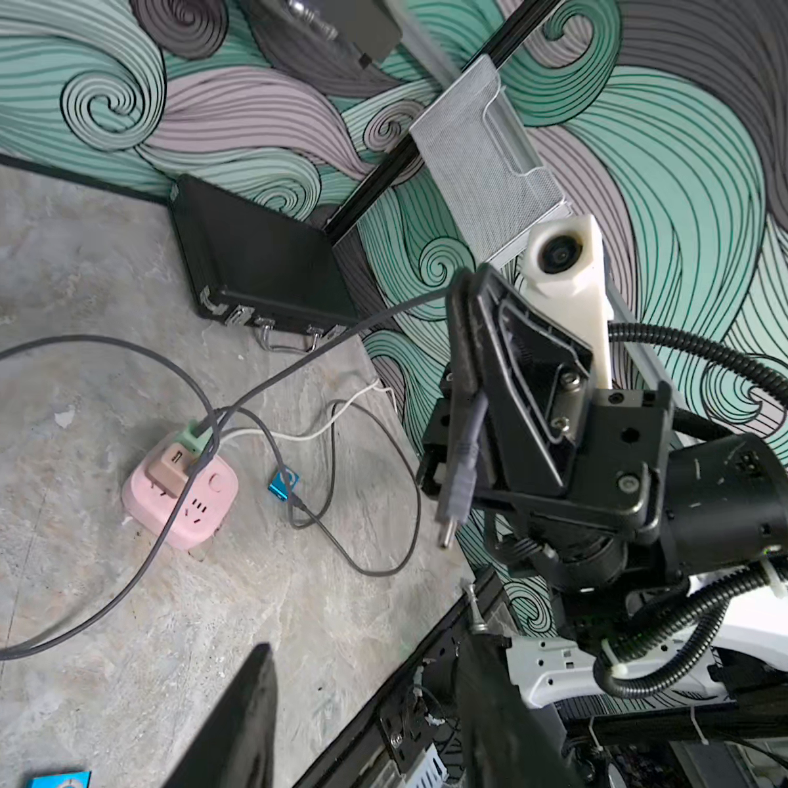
Query: On which side, left or right, of the fingers is the pink power strip?
Result: Left.
Query: How far ahead of the fingertips is the pink power strip, measured along the gripper's pointing direction?
Result: 28.0 cm.
